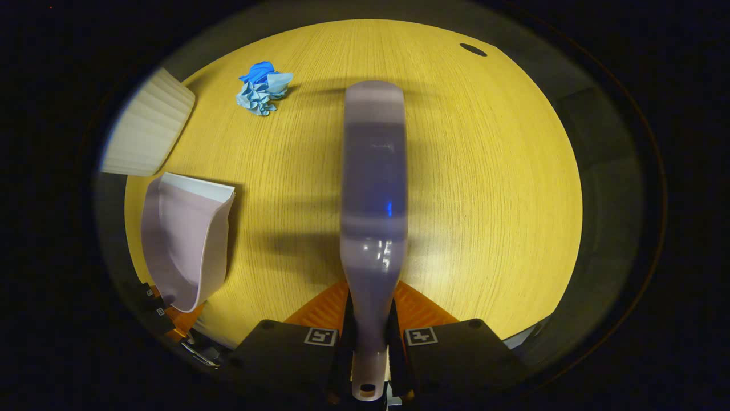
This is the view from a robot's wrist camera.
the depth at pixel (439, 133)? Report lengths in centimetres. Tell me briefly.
14.1 centimeters.
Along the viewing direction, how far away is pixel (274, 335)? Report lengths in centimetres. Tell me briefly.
Close to 5.3 centimeters.
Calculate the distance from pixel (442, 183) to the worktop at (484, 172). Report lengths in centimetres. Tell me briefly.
It's about 4.8 centimeters.
